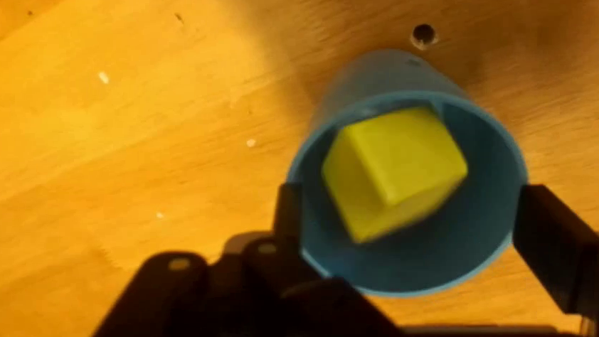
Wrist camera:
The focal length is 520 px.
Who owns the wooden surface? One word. Unknown
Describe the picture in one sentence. A yellow block sits inside a blue cup on a wooden surface, with black gripper fingers on either side of the cup.
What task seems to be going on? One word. Grasping
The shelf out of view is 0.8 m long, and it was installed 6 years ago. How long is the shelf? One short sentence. The shelf is 0.8 m long.
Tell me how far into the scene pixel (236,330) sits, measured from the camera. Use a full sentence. The distance from the camera to pixel (236,330) is 117 mm.
